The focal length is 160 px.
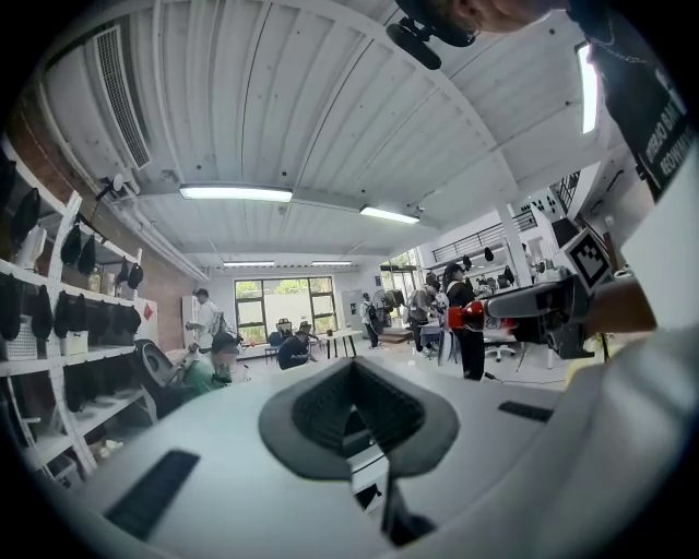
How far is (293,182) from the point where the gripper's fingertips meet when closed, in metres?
2.405

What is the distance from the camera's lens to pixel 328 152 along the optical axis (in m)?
1.570

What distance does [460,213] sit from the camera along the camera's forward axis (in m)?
3.241

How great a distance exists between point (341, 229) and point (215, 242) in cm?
273.1

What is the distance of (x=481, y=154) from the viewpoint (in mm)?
1576

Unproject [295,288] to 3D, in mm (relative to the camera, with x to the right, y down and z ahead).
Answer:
(-1732, 289, 5033)

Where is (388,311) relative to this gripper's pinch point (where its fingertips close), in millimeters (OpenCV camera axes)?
(1150, 932, 4810)

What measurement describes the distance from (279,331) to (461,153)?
5.689 meters

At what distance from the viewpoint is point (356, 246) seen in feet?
13.941

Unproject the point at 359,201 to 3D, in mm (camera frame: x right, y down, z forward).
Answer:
(153, -1270, 2517)

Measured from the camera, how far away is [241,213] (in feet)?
7.473

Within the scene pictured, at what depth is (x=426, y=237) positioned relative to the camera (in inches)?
168.57

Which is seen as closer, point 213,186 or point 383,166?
point 213,186

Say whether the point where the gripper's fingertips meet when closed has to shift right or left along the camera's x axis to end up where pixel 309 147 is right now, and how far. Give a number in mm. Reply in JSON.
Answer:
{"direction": "left", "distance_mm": 446}

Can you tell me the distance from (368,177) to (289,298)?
161.34 inches

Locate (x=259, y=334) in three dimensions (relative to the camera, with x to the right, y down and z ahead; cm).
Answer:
(-274.9, 166.6, 447.5)

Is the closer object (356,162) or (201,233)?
(356,162)

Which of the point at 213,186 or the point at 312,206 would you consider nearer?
the point at 213,186

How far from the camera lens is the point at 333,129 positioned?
4.246 ft

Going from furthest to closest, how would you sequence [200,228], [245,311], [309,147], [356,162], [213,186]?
1. [245,311]
2. [200,228]
3. [356,162]
4. [309,147]
5. [213,186]

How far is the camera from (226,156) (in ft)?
4.157

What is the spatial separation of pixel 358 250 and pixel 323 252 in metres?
1.004

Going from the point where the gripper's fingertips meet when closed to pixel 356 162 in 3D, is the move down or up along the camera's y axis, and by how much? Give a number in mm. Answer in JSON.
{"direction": "up", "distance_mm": 1501}

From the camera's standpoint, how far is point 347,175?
1973 mm

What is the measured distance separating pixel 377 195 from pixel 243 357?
17.470 ft

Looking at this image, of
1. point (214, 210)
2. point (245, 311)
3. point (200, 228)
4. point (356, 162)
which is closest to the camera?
point (356, 162)

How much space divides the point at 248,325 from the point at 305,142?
4834mm
